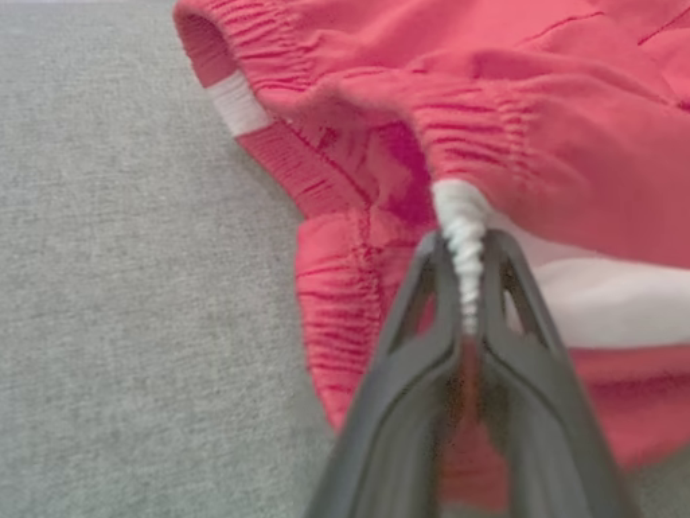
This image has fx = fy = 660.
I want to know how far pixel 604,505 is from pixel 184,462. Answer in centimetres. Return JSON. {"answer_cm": 10.3}
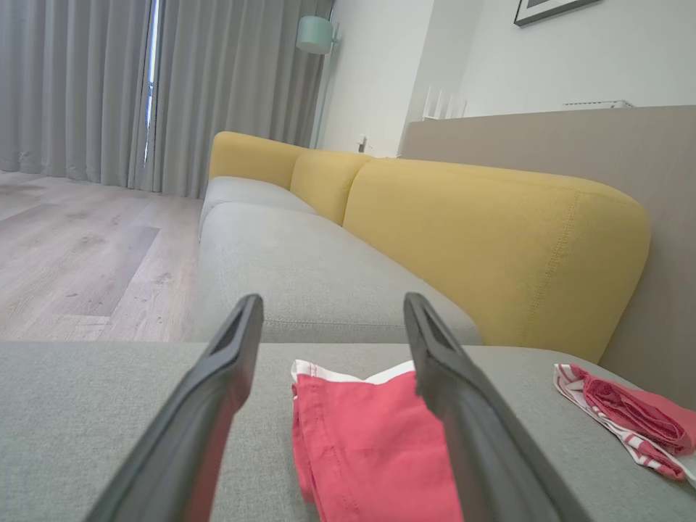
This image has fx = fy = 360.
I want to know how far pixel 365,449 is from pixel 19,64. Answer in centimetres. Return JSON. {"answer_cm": 388.8}
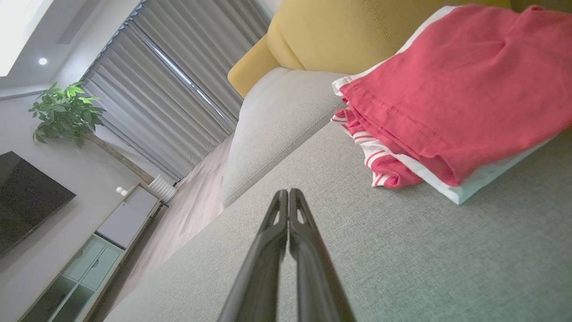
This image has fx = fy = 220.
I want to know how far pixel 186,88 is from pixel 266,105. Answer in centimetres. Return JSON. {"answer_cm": 286.1}
